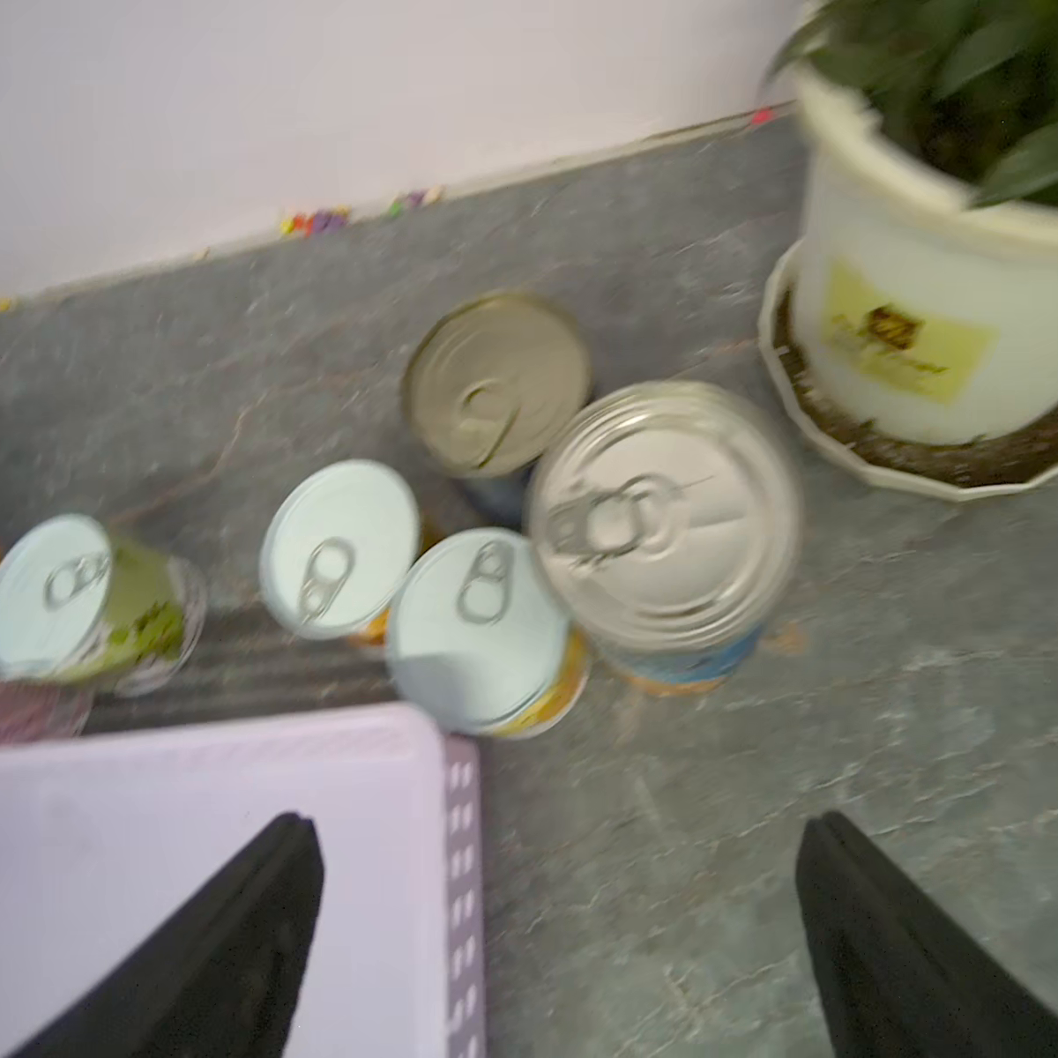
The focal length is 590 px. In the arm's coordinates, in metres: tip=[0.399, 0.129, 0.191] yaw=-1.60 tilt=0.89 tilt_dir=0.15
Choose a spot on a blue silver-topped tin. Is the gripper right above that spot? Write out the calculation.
Blue silver-topped tin: at (666, 514)
Spot straight below the gripper: (643, 812)
Offset right in the picture ≈ 0.020 m
Offset up in the picture ≈ 0.084 m
Picture right, in the arm's axes = (cos(yaw), sin(yaw)) = (cos(-1.60), sin(-1.60)) = (-0.029, -1.000)
Picture up, in the arm's axes = (-sin(yaw), cos(yaw)) = (1.000, -0.029)
Move = offset right × picture right + offset up × picture up = 0.020 × (-0.029, -1.000) + 0.084 × (1.000, -0.029) = (0.083, -0.022) m
New position = tip + move = (0.399, 0.129) + (0.083, -0.022) = (0.482, 0.107) m
Distance to move = √(0.083² + (-0.022)²) = 0.086 m
Lined up (within 0.02 m)? 0.086 ≥ 0.02, so no
